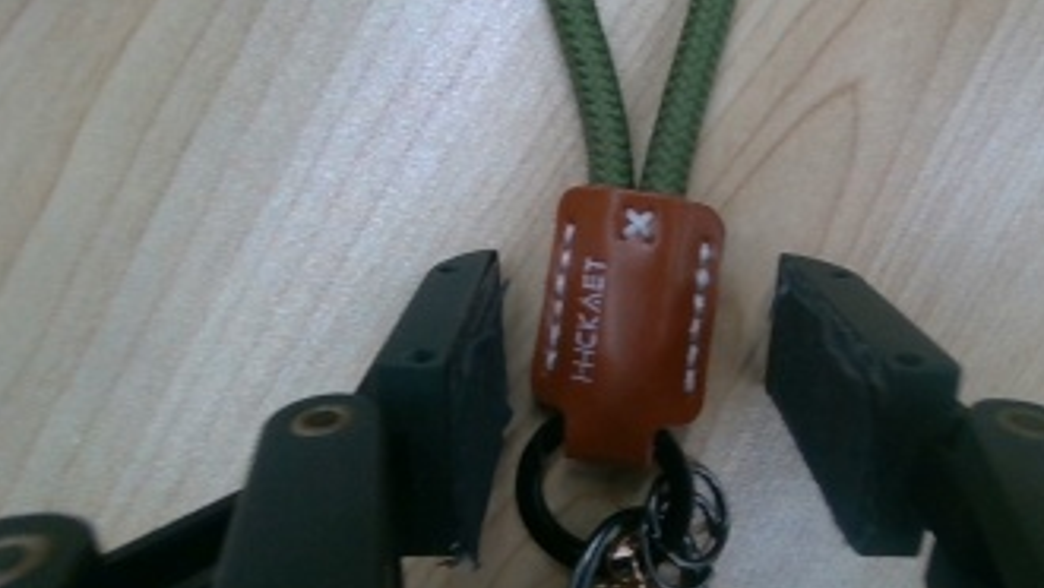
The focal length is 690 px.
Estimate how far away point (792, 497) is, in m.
0.114
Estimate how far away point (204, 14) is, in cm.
10.5
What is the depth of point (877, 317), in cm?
8.0
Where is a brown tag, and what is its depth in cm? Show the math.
Position in the image: (637, 241)
Opposite edges: (606, 463), (644, 194)
Apparent size = sqrt((644 - 606)^2 + (463 - 194)^2) = 272 px
Actual size ≈ 4.0 cm
Distance from the camera = focal length * actual size / apparent size = 690 * 4.0 / 272 = 10.1 cm
